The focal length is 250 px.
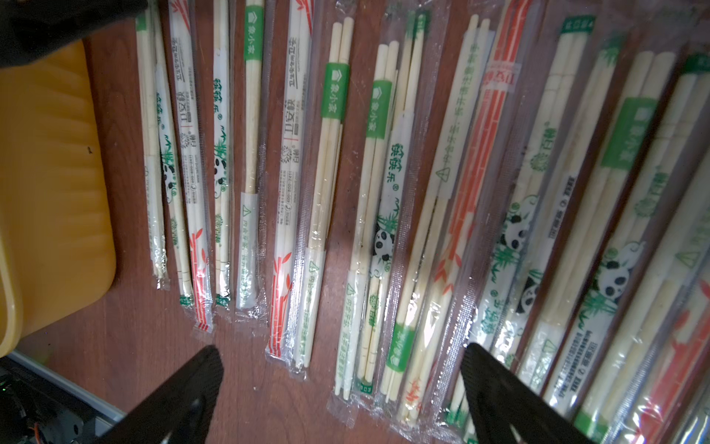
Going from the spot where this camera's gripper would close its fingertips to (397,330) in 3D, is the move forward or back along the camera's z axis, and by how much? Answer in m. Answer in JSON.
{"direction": "forward", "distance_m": 0.049}

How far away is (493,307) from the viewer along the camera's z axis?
0.419ft

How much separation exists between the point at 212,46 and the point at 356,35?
91 millimetres

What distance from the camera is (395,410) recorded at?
15.3 centimetres

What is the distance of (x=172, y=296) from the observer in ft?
0.64

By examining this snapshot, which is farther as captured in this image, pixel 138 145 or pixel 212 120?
pixel 138 145

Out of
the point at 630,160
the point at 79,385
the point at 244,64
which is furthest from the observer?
the point at 79,385

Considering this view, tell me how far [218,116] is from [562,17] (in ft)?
0.60

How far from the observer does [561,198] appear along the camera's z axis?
0.11 meters

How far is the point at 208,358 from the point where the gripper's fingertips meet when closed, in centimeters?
4.9

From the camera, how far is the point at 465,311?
135mm

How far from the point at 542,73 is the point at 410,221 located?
0.09 m

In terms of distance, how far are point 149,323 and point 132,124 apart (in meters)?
0.15

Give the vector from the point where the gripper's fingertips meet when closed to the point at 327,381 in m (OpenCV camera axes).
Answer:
(-0.013, 0.051, 0.073)

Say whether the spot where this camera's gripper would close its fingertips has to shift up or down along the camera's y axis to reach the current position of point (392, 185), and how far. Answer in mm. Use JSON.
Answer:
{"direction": "up", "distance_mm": 68}

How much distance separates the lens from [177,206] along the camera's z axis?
176 mm

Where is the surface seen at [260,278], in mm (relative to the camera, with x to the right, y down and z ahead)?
(-57, 37, 168)

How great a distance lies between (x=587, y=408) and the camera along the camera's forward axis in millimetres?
123

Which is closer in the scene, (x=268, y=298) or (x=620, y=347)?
(x=620, y=347)

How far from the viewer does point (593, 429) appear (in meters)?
0.12

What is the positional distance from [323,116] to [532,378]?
0.17 meters

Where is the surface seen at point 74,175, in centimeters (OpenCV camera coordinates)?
(-18.4, -2.8, 16.9)

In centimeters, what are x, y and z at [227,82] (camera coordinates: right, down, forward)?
(-7.2, -7.8, 15.2)

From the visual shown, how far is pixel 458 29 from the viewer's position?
11.8 cm

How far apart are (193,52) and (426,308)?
201mm

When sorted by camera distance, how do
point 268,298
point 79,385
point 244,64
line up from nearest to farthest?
1. point 244,64
2. point 268,298
3. point 79,385

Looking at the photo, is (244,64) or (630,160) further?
(244,64)
